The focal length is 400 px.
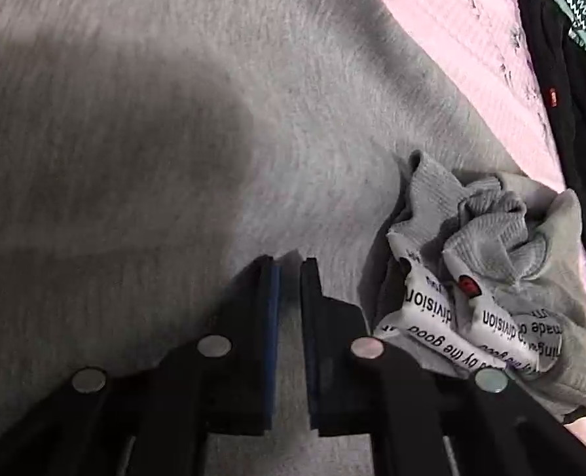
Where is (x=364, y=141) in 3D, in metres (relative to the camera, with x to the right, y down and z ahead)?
(0.027, -0.035, 0.145)

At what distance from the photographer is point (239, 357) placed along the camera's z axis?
8.1 centimetres

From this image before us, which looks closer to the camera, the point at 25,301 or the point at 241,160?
the point at 25,301

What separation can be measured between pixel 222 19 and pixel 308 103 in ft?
0.135

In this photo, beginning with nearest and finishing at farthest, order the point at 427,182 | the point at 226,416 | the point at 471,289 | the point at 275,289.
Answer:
the point at 226,416
the point at 275,289
the point at 471,289
the point at 427,182

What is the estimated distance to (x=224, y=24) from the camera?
0.385 feet

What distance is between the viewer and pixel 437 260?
0.485ft

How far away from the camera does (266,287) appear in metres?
0.102

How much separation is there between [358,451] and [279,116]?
0.111 metres

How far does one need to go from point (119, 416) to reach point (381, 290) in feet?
0.324

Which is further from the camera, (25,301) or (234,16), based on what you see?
(234,16)

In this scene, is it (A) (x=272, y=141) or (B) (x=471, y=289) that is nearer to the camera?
(A) (x=272, y=141)

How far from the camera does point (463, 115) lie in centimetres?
17.7

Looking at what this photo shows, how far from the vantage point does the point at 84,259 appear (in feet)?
0.269

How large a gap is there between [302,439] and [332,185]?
3.17 inches

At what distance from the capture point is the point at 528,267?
148 millimetres

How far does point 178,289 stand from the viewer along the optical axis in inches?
3.89

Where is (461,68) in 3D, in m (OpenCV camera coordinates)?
(0.125, -0.119, 0.257)

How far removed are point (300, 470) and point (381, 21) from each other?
0.557ft

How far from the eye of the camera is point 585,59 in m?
0.414

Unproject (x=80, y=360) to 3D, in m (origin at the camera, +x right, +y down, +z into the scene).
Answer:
(-0.048, 0.030, 0.080)

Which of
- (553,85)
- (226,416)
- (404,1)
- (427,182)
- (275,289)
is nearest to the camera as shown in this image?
(226,416)

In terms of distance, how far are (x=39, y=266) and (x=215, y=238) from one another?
0.046 metres
